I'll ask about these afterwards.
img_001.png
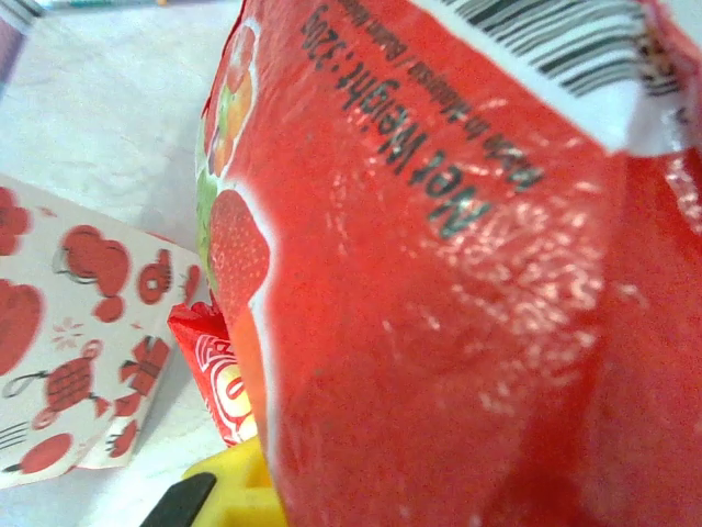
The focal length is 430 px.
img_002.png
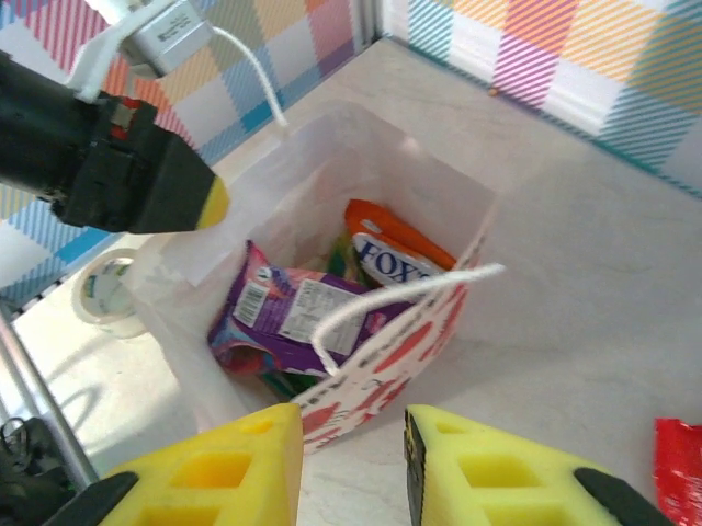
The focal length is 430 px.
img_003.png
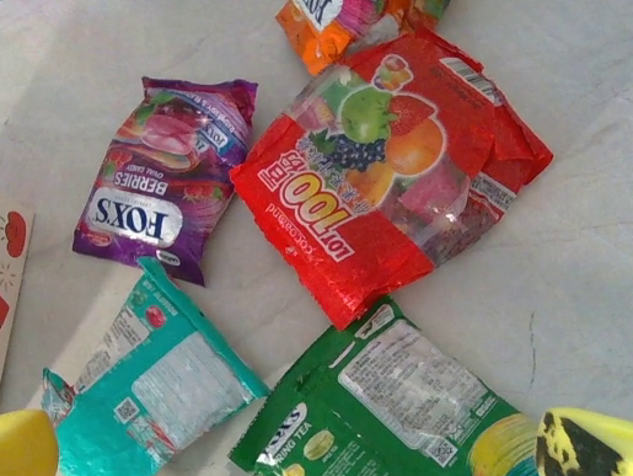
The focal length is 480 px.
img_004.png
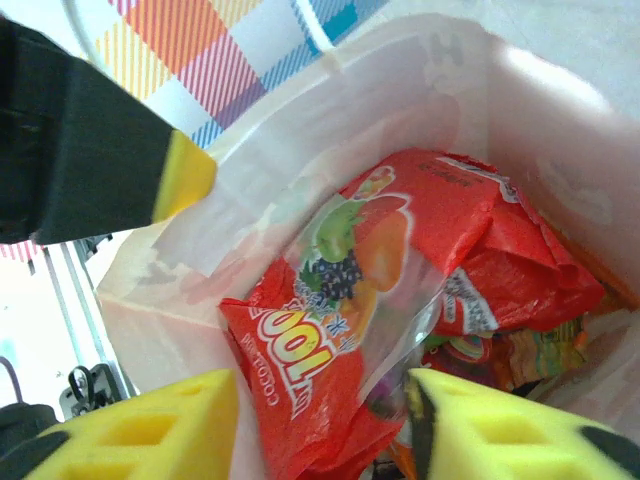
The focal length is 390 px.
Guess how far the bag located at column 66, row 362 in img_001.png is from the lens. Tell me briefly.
It's 29.8 centimetres away.
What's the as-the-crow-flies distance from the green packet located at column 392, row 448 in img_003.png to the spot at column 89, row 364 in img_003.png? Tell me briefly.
They're about 20.1 centimetres apart.
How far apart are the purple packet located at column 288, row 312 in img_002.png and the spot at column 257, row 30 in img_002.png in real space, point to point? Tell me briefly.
Roughly 49.4 centimetres in a straight line.
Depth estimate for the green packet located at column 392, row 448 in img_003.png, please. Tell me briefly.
It's 25.2 centimetres away.
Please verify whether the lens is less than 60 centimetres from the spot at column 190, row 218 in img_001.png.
yes
